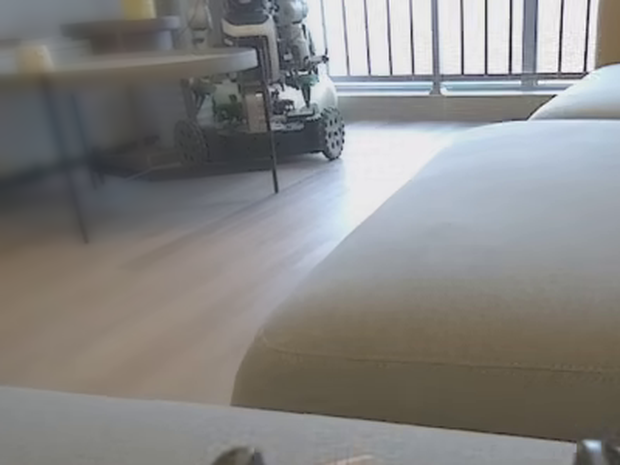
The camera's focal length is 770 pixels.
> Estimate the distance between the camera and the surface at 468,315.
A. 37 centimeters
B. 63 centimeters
B
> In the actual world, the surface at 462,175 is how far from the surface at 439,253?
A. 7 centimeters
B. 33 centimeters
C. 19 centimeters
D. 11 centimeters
B
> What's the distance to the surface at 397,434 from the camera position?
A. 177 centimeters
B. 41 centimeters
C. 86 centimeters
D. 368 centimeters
B
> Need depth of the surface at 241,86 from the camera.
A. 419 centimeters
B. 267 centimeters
B
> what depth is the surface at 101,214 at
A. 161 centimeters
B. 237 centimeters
B
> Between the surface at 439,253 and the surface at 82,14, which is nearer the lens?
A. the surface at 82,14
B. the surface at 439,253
B
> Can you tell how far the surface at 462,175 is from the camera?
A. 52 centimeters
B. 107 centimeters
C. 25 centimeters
B
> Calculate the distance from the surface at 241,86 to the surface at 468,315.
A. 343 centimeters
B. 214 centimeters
B
